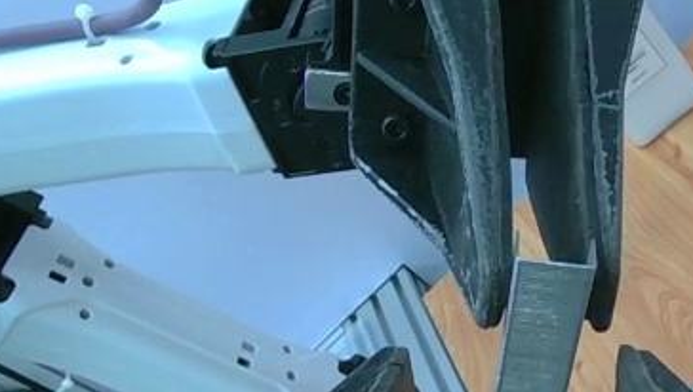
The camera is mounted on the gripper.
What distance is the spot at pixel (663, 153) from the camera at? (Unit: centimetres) 65.1 cm.
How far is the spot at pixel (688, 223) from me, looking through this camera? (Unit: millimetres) 580 mm.
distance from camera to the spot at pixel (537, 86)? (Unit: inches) 6.8 in.
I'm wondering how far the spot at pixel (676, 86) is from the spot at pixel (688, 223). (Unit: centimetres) 13.0 cm.
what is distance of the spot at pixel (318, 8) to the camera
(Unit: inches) 12.0 in.
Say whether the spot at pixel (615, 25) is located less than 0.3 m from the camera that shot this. Yes.
